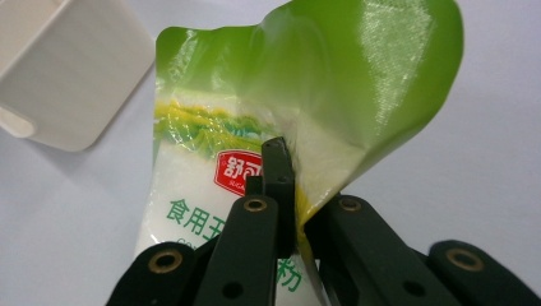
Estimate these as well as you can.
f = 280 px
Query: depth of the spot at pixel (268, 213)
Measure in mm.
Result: 71 mm
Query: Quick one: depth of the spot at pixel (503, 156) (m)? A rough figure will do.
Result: 0.15 m
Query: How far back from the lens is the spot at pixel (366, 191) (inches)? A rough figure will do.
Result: 7 in
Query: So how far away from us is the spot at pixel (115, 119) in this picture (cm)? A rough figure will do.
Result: 26 cm
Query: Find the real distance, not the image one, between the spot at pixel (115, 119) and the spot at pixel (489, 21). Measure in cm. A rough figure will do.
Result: 31 cm
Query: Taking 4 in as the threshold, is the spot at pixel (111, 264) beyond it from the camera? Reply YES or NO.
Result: YES
